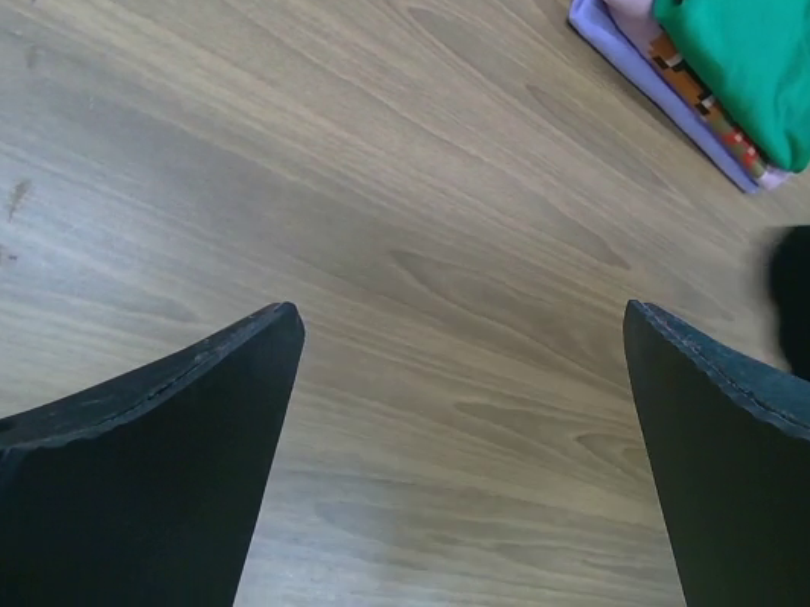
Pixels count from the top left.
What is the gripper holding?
The gripper isn't holding anything.
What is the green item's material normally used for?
Making clothes or linens
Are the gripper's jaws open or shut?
Open
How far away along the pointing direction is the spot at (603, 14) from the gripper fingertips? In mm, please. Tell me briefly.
Close to 324 mm.
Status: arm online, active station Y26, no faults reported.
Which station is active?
Station Y26
